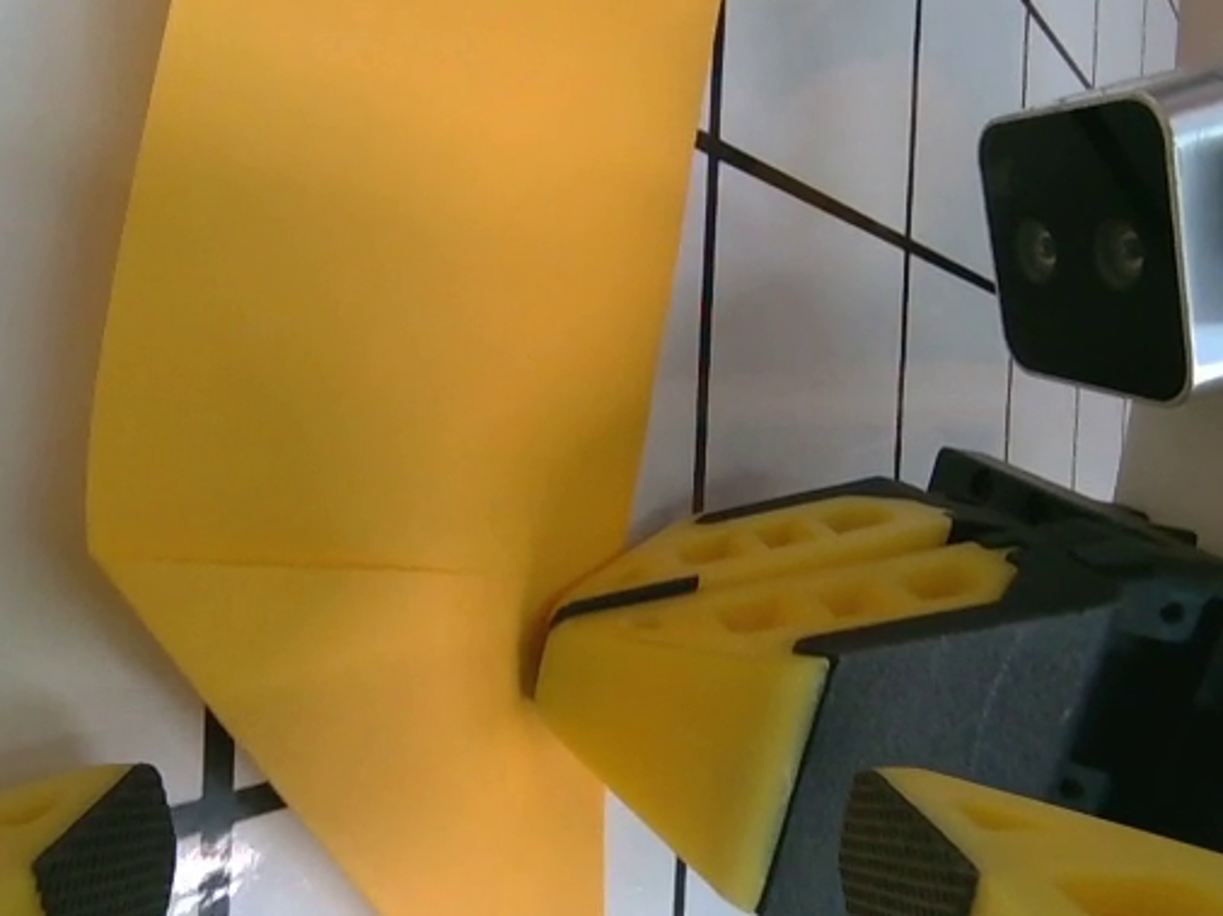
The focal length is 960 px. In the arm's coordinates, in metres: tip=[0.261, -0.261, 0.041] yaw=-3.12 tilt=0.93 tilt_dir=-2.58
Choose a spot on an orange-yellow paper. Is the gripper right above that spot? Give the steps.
Orange-yellow paper: at (392, 293)
Where the gripper would land: (330, 748)
Error right in the image ≈ 0.008 m
Error up in the image ≈ 0.053 m
Image right, in the arm's axes = (cos(yaw), sin(yaw)) = (cos(-3.12), sin(-3.12)) = (-1.000, -0.022)
Image up, in the arm's axes = (-sin(yaw), cos(yaw)) = (0.022, -1.000)
Move = error right × image right + error up × image up = 0.008 × (-1.000, -0.022) + 0.053 × (0.022, -1.000) = (-0.007, -0.053) m
New position = tip + move = (0.261, -0.261) + (-0.007, -0.053) = (0.254, -0.314) m
Distance to move = √((-0.007)² + (-0.053)²) = 0.053 m
Lined up (within 0.02 m)? 0.053 ≥ 0.02, so no
